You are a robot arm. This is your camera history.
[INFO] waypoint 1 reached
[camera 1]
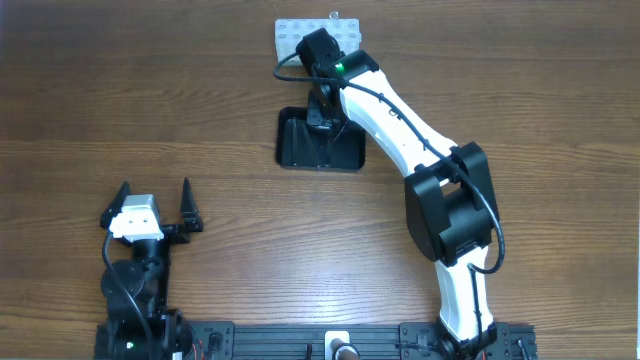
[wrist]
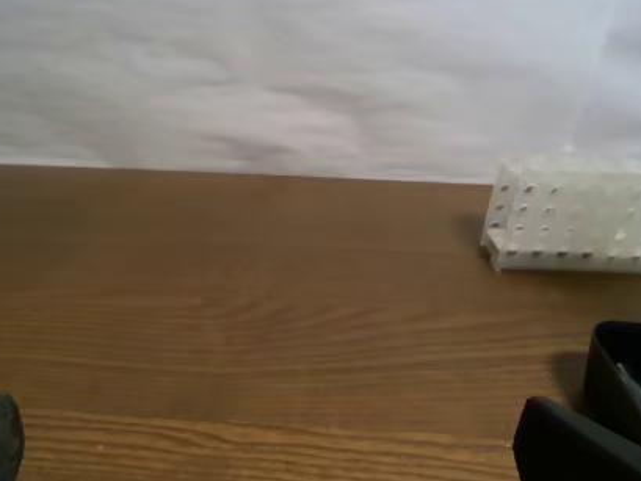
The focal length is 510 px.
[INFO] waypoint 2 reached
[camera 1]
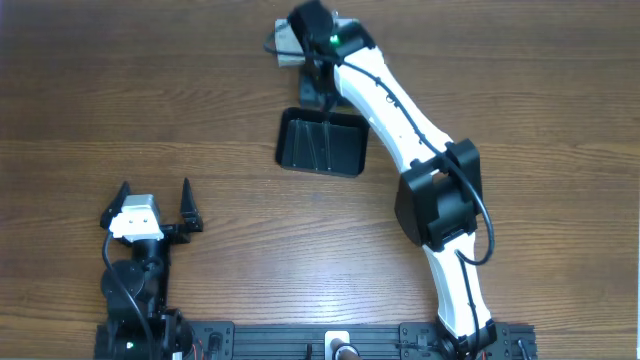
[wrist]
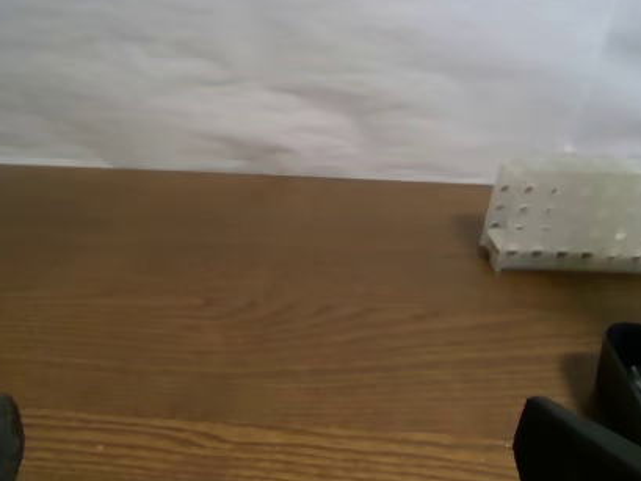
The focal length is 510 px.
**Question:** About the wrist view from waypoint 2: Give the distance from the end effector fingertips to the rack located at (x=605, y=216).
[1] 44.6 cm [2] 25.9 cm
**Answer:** [1] 44.6 cm

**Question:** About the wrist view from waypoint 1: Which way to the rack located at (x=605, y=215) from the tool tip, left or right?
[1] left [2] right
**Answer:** [2] right

